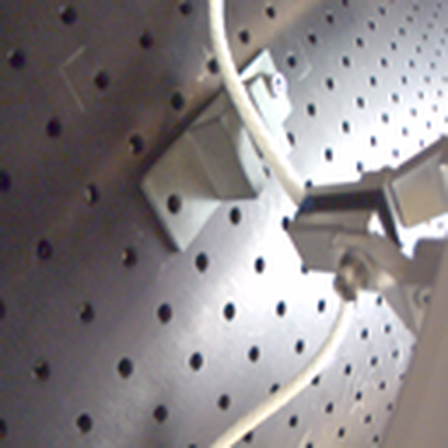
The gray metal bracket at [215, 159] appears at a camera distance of 6.1 inches.
